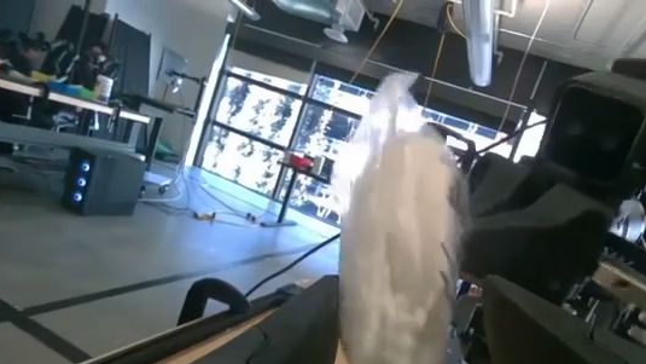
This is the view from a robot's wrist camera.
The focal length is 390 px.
end-effector offset to the packet: left: 0.6cm; up: 1.4cm; forward: 0.2cm
